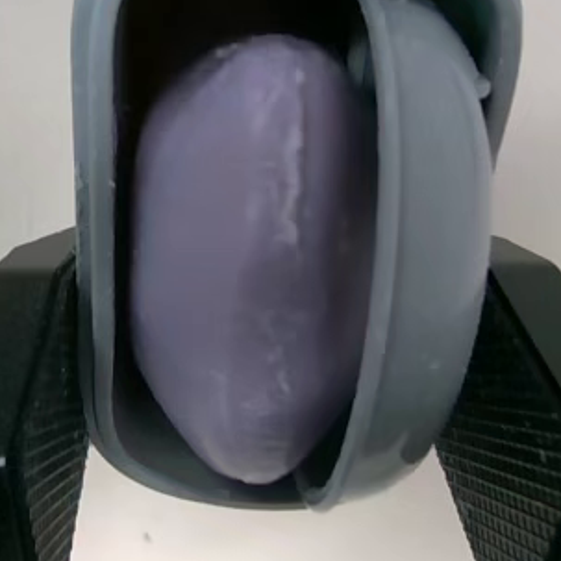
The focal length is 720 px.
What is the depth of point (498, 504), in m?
0.067
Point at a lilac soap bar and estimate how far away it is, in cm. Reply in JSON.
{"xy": [236, 247], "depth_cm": 5.9}
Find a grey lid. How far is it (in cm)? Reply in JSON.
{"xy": [426, 247], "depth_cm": 5.8}
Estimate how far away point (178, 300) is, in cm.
6.3
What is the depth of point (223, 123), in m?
0.060
